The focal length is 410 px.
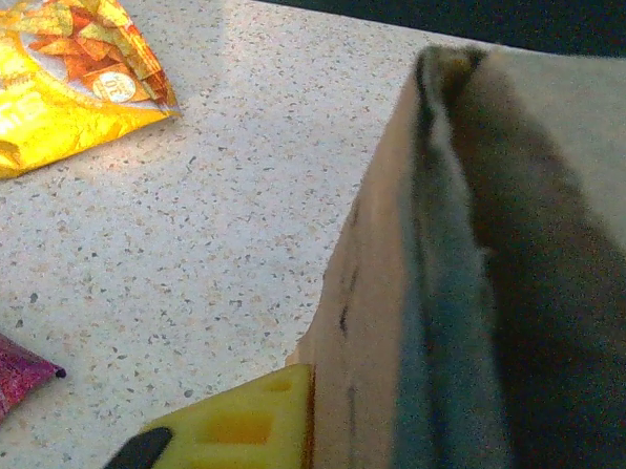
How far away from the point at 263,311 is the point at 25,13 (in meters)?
0.22

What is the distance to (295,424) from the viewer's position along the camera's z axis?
2.57 inches

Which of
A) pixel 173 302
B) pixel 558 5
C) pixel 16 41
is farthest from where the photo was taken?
pixel 558 5

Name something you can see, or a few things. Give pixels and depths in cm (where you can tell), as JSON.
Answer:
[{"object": "yellow snack packet", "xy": [56, 82], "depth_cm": 21.1}, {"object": "upright cardboard wall", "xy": [366, 334]}]

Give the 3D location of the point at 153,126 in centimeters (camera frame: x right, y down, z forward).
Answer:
(-9.3, -6.3, 24.0)

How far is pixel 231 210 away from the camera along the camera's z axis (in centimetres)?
21.7

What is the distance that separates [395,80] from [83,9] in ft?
0.68

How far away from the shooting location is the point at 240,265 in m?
0.20

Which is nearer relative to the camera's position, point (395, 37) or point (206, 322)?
point (206, 322)

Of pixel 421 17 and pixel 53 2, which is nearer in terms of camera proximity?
pixel 53 2

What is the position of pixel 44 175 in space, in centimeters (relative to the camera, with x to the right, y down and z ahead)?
(-13.8, -3.0, 21.0)

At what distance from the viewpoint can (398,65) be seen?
1.033 ft

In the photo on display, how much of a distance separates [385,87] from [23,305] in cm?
25.5

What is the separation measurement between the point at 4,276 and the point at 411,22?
1.107ft

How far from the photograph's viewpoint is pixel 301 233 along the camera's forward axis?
217 millimetres

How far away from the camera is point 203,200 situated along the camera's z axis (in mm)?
218

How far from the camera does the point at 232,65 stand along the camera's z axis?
0.925 feet

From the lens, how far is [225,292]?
0.629ft
